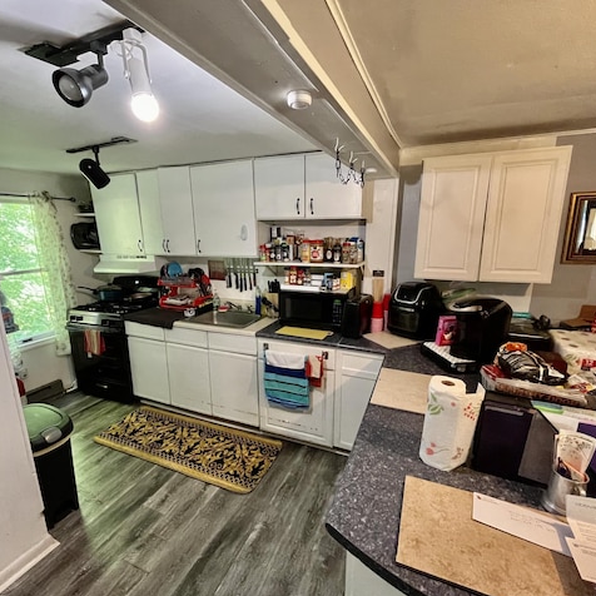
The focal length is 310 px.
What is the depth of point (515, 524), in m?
0.786
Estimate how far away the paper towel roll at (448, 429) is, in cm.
94.7
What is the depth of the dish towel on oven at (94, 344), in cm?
299.4
